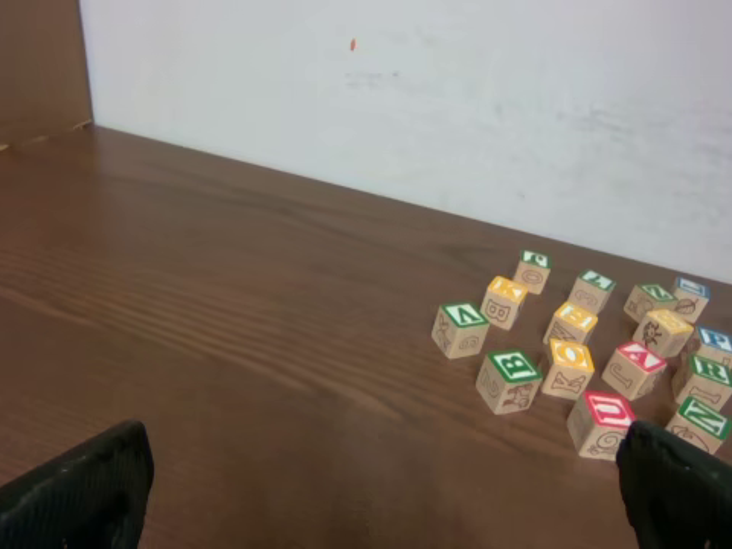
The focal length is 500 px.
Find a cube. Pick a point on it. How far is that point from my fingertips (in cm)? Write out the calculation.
Where the fingertips would meet: at (377, 450), depth ≈ 9.5 cm
Cube: at (600, 418), depth ≈ 30.9 cm
Forward = object depth − fingertip depth = 30.9 − 9.5 = 21.4 cm
Right of the fingertips ≈ 13.7 cm
Down from the fingertips ≈ 5.6 cm
Total distance = √(forward² + right² + down²) = √(21.4² + 13.7² + 5.6²) = 26.0 cm
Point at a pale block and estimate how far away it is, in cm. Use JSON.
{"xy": [633, 368], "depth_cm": 36.7}
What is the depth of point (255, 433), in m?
0.293
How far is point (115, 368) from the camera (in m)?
0.317
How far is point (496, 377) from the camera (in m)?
0.334
